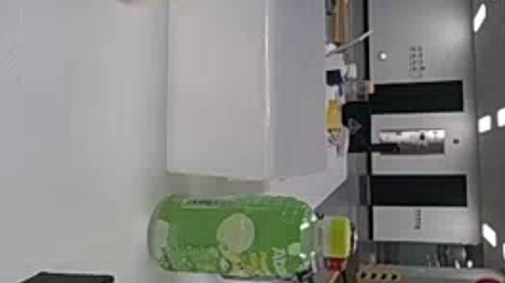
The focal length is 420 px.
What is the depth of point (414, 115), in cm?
845.7
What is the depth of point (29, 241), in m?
0.220
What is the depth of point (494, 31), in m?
6.935
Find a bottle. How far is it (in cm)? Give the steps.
Pixel: (249, 238)
Edge pixels: (150, 232), (352, 243)
Size in pixels = √((352 - 150)² + (243 - 232)²) = 202 px
Actual size ≈ 15.7 cm
Depth = focal length · actual size / size in pixels = 420 · 15.7 / 202 = 32.6 cm
